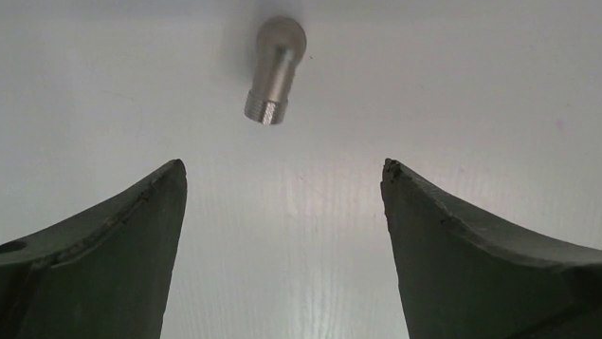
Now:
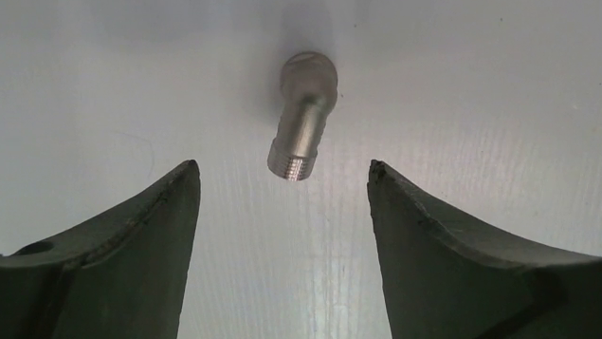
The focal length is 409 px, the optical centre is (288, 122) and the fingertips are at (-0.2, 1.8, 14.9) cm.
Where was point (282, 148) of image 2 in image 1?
[257, 94]
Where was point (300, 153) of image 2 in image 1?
[273, 98]
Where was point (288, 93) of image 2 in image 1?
[262, 48]
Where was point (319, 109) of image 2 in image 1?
[289, 58]
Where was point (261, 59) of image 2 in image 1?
[240, 24]
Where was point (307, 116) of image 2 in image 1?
[279, 64]
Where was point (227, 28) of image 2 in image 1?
out of view
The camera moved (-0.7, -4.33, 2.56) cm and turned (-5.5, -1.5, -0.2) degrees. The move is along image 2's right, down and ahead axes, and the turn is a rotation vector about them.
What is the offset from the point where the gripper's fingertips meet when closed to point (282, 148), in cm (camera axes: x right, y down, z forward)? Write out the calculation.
Match in image 1: (257, 94)
Lens distortion: small
Without the rotation = (257, 94) rotated by (5.5, 1.5, 0.2) degrees = (268, 54)
Disparity in y = 54 - 148 = -94 px
Pixels from centre = 54 - 122 = -68 px
Depth = (focal length * move down - pixels from centre * move ahead) / disparity = (409 * (-4.33) - (-68) * 2.56) / (-94) = (-1770.97 - (-174.08)) / (-94) = -1596.89 / (-94) = 17.0 cm
Right of the camera = (x - centre x) * depth / focal length = (282 - 288) * 17.0 / 409 = -0.2 cm
Down from the camera = (y - centre y) * depth / focal length = (148 - 122) * 17.0 / 409 = 1.1 cm
From the fingertips = (right, down, depth) - fingertips = (-0.2, 1.1, 17.0) - (-0.2, 1.8, 14.9) = (0.0, -0.7, 2.1) cm
Between the fingers? no
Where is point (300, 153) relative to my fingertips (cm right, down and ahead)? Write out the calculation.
Match in image 1: (273, 98)
Lens distortion: small
Without the rotation = (273, 98) rotated by (5.5, 1.5, 0.2) degrees = (284, 58)
Disparity in y = 58 - 153 = -95 px
Pixels from centre = 58 - 122 = -64 px
Depth = (focal length * move down - pixels from centre * move ahead) / disparity = (409 * (-4.33) - (-64) * 2.56) / (-95) = (-1770.97 - (-163.84)) / (-95) = -1607.13 / (-95) = 16.9 cm
Right of the camera = (x - centre x) * depth / focal length = (300 - 288) * 16.9 / 409 = 0.5 cm
Down from the camera = (y - centre y) * depth / focal length = (153 - 122) * 16.9 / 409 = 1.3 cm
From the fingertips = (right, down, depth) - fingertips = (0.5, 1.3, 16.9) - (-0.2, 1.8, 14.9) = (0.7, -0.5, 2.0) cm
Between the fingers? no
